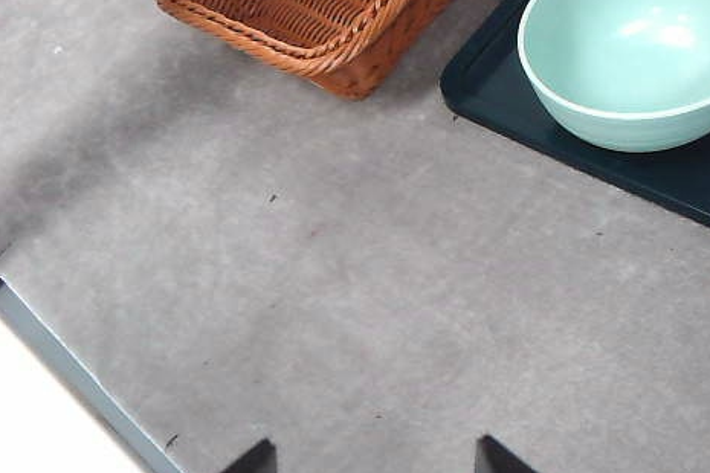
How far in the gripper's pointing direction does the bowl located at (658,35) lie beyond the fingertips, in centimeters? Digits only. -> 29.7
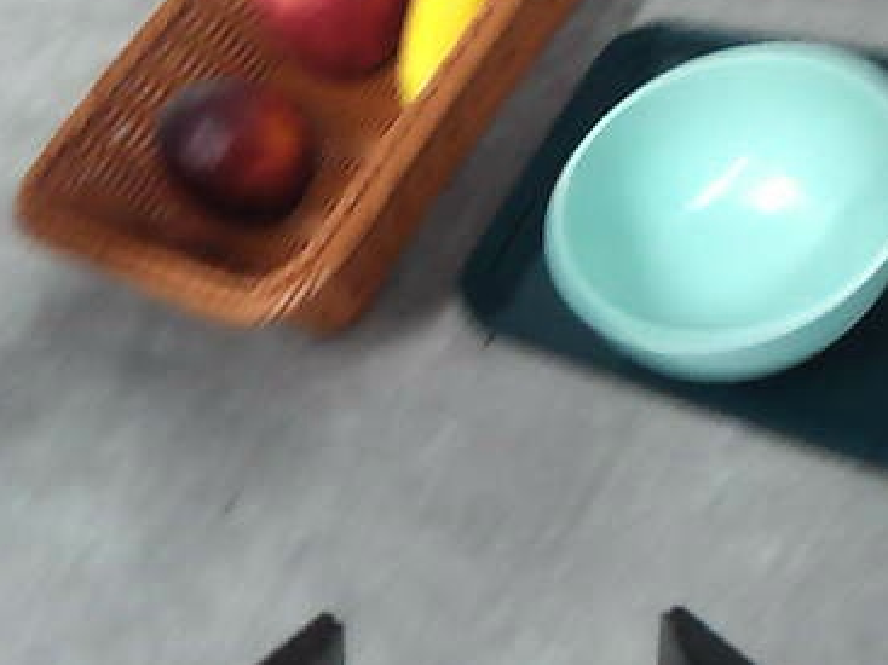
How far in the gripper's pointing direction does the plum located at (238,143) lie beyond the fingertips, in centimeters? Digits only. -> 37.1
